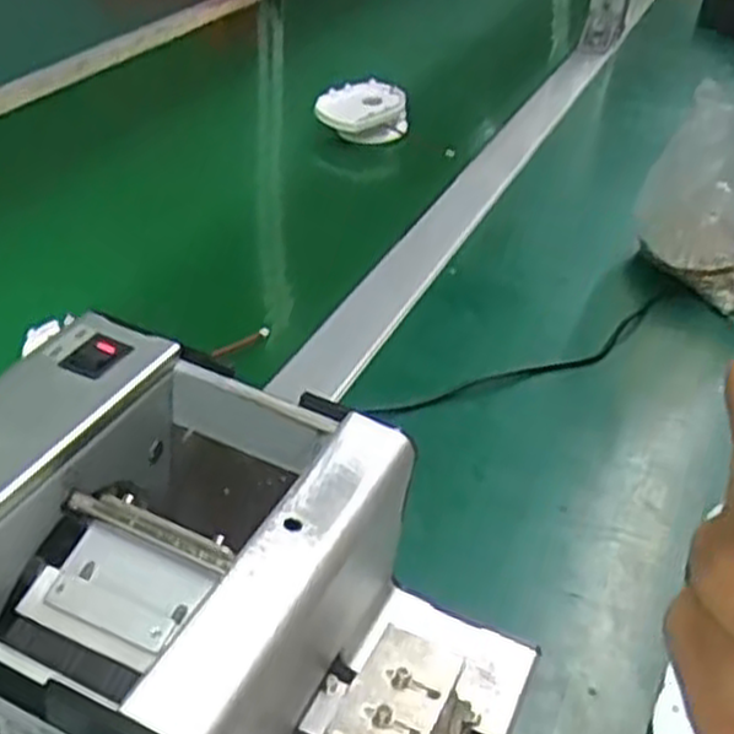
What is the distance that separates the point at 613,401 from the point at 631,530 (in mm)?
106

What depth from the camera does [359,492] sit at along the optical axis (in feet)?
0.85

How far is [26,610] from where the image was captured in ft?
0.80

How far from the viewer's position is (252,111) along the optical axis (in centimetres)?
156.1

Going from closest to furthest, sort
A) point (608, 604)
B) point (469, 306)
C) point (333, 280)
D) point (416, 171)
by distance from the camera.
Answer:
point (608, 604)
point (469, 306)
point (416, 171)
point (333, 280)

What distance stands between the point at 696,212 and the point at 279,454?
0.44 meters

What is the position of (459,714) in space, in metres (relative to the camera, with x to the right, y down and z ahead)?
(0.027, 0.101, 0.272)

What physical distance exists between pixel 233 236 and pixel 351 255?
35.1cm

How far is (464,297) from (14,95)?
508 millimetres

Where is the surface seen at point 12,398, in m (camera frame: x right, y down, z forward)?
(-0.103, 0.009, 0.270)

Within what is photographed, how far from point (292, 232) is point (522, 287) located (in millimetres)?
863

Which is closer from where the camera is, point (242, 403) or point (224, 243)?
point (242, 403)

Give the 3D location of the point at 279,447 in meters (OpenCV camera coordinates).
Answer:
(-0.028, 0.026, 0.298)

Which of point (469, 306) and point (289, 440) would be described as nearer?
point (289, 440)

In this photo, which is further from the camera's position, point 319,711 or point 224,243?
point 224,243

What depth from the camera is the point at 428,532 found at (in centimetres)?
44.8

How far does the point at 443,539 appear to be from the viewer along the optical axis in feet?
1.47

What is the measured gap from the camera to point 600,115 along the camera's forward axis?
974 mm

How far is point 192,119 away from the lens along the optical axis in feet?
5.00

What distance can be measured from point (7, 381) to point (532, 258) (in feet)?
1.48

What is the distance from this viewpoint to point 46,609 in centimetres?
24.4

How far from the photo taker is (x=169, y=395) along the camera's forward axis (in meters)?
0.31

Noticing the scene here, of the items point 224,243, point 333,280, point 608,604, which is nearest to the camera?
point 608,604
